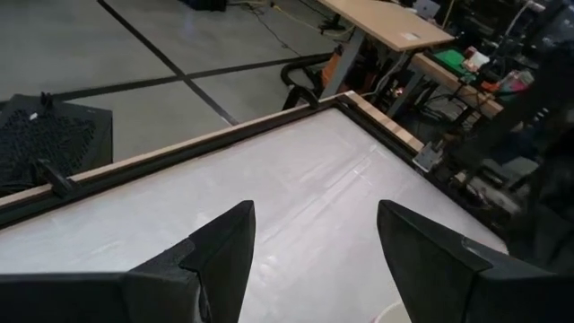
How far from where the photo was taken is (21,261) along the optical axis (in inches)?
12.63

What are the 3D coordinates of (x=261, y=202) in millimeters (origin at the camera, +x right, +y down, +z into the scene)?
(-51, 68, 523)

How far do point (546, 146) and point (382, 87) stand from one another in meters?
2.23

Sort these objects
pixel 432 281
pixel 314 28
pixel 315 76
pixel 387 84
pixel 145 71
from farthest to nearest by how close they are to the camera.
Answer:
pixel 314 28 > pixel 315 76 > pixel 387 84 > pixel 145 71 > pixel 432 281

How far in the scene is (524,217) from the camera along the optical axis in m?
0.31

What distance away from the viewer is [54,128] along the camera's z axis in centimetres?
75.9

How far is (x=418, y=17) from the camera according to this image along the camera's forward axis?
3.00 m

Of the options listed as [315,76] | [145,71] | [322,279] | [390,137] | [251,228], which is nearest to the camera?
[251,228]

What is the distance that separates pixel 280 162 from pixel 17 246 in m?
0.42

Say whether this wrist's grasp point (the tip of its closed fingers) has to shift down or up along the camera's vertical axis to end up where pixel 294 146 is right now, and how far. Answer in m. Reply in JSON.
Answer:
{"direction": "up", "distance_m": 0.060}

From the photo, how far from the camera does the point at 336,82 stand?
2.31m

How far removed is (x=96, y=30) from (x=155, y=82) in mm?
681

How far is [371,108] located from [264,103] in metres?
1.41

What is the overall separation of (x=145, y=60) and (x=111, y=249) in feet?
6.77

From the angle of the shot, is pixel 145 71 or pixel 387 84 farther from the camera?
pixel 387 84

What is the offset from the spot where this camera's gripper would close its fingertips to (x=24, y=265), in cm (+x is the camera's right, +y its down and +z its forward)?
(-30.5, 9.3, 21.1)

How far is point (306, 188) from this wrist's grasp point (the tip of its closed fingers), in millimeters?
488

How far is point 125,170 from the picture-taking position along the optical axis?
0.44m

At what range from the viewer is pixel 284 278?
1.430 feet

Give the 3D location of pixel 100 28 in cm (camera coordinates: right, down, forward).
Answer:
(-139.6, -100.5, 212.3)

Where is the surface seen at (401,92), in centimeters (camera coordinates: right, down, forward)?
(88.6, -56.7, 230.1)

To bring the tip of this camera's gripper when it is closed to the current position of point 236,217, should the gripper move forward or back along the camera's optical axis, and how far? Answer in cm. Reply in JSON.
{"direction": "back", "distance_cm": 2.0}

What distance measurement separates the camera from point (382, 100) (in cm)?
251.0

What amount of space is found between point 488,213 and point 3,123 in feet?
4.06

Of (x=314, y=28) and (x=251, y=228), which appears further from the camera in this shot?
(x=314, y=28)

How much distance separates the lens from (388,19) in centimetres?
228.2

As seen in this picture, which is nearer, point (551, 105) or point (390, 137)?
point (551, 105)
